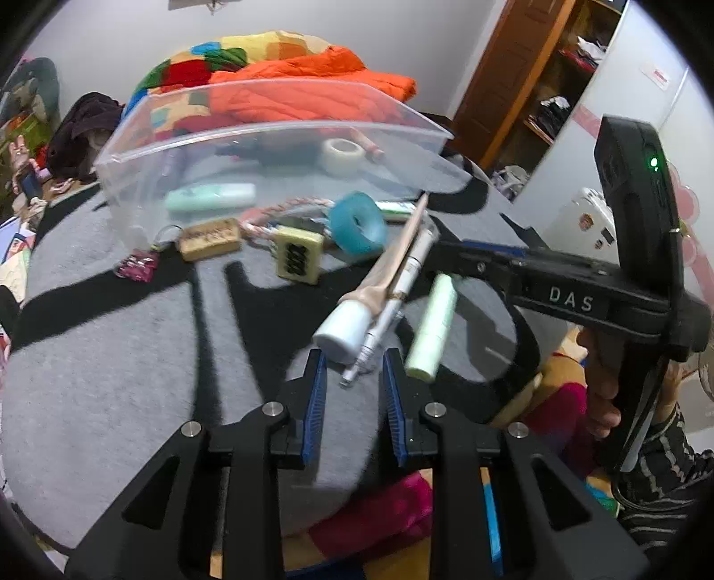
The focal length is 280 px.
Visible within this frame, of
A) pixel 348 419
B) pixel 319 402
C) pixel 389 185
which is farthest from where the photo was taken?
pixel 389 185

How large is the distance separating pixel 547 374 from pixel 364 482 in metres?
0.276

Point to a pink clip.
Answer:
(136,269)

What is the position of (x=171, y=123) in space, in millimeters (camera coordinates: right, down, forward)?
(-192, -171, 196)

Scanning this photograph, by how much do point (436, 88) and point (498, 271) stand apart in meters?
2.500

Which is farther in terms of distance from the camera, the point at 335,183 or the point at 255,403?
the point at 335,183

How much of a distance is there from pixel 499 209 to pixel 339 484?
0.317 metres

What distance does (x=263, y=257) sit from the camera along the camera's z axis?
0.166m

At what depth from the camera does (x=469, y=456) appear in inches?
2.20

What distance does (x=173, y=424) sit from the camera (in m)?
0.093

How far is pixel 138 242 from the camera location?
139mm

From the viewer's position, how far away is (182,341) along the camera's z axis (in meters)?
0.120

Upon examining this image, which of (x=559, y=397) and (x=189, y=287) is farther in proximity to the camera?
(x=559, y=397)

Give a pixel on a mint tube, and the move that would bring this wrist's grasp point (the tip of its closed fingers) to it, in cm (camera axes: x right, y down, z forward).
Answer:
(210, 196), offset (-9.2, -9.3, 1.8)

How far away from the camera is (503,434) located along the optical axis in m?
0.065

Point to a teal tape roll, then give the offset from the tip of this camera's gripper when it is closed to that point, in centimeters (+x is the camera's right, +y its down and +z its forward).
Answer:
(357,222), offset (0.1, -7.6, 3.9)

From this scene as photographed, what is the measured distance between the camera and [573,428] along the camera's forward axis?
0.164 metres

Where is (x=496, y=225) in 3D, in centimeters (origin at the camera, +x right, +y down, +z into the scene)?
(15.0, -6.8, 26.3)

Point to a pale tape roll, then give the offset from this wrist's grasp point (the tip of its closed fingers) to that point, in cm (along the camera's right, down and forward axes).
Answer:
(342,155), offset (-0.9, -12.6, 4.2)

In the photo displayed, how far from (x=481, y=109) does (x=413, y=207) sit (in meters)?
2.342

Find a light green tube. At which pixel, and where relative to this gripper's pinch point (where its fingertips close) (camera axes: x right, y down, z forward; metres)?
(432, 325), offset (0.039, -0.016, 0.005)

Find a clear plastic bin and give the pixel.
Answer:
[134, 196]

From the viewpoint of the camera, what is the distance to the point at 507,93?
4.855 ft
